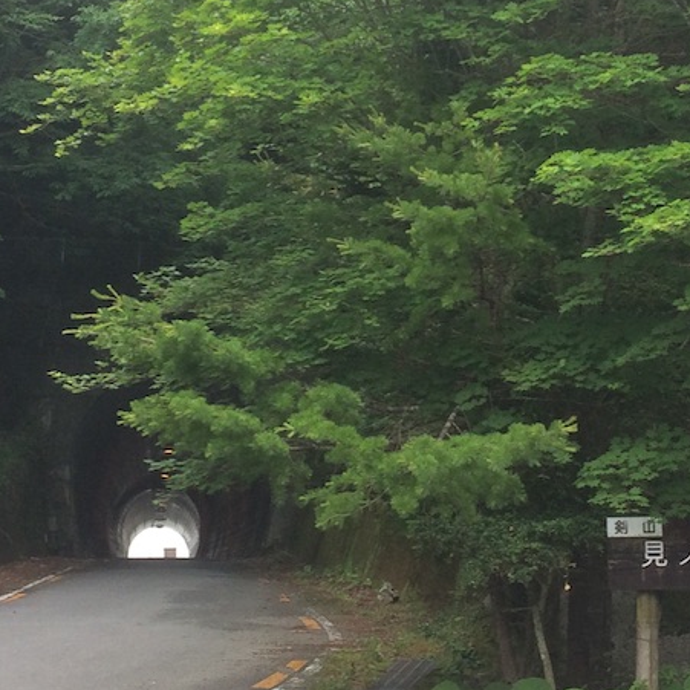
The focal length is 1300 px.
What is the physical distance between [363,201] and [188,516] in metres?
44.8

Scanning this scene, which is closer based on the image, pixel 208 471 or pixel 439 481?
pixel 439 481

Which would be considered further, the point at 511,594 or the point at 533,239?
the point at 511,594

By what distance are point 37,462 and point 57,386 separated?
193 centimetres

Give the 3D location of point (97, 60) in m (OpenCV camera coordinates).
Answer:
(-2.81, -3.23, 14.65)

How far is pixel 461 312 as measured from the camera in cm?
987

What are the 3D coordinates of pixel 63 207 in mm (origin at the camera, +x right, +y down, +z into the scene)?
(-6290, -3092, 29095)

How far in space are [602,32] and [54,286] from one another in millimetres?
22989

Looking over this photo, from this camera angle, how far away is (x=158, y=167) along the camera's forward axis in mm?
25332

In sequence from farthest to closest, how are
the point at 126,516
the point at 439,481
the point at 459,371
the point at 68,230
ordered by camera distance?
the point at 126,516
the point at 68,230
the point at 459,371
the point at 439,481

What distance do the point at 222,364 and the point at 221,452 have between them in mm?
726

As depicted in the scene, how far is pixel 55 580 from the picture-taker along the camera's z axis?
23.9 m

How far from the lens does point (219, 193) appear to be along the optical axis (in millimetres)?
21206

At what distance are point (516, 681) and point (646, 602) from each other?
1.43 meters

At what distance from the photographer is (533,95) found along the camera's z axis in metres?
9.03

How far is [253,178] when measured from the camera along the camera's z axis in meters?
12.4

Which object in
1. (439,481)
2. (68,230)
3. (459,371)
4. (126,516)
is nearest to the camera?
(439,481)

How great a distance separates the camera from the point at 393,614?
1856cm

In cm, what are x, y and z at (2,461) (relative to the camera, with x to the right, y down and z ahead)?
(-720, 242, 2779)

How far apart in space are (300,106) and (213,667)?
587 cm

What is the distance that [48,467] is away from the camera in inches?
1258

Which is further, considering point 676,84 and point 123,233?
point 123,233

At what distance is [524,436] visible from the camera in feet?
27.7
